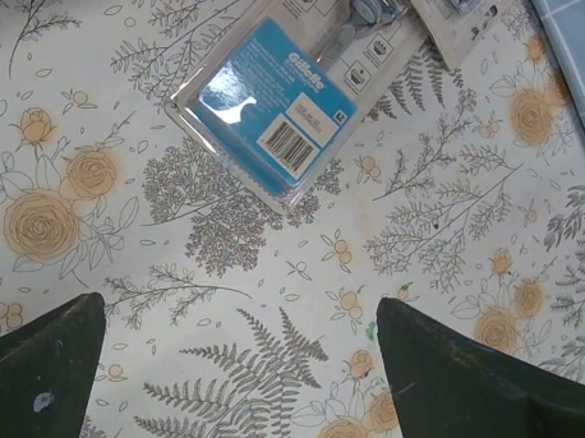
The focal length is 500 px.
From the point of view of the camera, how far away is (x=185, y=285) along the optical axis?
29.7 cm

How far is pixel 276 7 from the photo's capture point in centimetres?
33.1

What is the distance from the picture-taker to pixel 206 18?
31.4 centimetres

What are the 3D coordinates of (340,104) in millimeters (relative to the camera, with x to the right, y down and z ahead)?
(29, -71, 321)

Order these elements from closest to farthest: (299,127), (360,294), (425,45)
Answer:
(299,127)
(360,294)
(425,45)

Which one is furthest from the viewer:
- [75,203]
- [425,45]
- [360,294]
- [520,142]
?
[520,142]

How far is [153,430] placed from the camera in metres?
0.283

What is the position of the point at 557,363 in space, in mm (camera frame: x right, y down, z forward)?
(210, 115, 410)

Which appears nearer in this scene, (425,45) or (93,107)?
(93,107)

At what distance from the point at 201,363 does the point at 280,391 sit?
0.184 ft

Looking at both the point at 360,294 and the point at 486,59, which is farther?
the point at 486,59

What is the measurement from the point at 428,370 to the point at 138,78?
0.818 ft

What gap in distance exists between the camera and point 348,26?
1.083 ft

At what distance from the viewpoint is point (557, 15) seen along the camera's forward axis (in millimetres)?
413

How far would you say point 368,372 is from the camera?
1.123 feet

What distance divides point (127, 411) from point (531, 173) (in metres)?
0.344

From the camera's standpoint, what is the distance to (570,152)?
1.402 ft

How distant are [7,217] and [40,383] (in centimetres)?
19.6

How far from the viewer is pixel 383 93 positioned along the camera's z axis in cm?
36.1

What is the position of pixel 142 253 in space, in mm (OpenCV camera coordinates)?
(-88, 20, 288)

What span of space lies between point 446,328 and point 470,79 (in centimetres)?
31.8

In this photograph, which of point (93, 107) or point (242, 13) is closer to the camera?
point (93, 107)

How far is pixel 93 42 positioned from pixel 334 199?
177mm
